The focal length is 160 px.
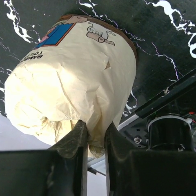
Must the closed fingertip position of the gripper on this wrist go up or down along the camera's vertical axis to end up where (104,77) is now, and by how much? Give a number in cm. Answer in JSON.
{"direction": "up", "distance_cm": 3.5}

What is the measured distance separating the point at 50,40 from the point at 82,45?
2.7 cm

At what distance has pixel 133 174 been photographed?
3.7 centimetres

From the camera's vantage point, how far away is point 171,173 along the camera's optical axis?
0.03 metres

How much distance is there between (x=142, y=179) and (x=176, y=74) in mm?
204

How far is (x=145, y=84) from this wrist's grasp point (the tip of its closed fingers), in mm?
112

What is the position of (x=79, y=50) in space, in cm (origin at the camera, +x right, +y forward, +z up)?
(-1.4, 12.6, 3.8)

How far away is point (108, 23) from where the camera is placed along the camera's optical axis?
18.3cm

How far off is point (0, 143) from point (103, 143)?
35.9 centimetres

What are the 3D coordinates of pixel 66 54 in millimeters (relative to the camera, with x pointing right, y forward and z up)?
(-23, 119, 32)

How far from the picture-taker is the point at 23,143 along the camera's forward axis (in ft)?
1.33

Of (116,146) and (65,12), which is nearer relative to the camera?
(116,146)

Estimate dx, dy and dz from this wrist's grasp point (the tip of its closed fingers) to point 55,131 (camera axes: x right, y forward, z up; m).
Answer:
(-0.039, 0.001, -0.011)

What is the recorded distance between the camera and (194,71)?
0.20 meters

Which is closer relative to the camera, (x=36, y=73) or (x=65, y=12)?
(x=36, y=73)

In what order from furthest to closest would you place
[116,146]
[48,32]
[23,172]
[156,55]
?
[156,55] → [48,32] → [116,146] → [23,172]

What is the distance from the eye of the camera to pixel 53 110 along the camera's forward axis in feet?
0.39

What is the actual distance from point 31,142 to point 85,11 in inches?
13.95

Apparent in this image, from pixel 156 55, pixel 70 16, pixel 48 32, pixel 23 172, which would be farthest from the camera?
pixel 156 55

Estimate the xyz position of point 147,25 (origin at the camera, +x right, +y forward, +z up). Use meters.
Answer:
(0.054, 0.175, 0.079)

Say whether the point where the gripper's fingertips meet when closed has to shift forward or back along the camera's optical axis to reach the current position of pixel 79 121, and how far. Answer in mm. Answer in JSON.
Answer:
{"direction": "back", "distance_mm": 29}

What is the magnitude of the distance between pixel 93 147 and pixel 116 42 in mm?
99

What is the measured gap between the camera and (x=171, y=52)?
0.618 ft

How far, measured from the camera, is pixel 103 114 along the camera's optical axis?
0.375 feet

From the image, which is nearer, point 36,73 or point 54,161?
point 54,161

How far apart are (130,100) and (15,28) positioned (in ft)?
0.64

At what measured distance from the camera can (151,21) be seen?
171 mm
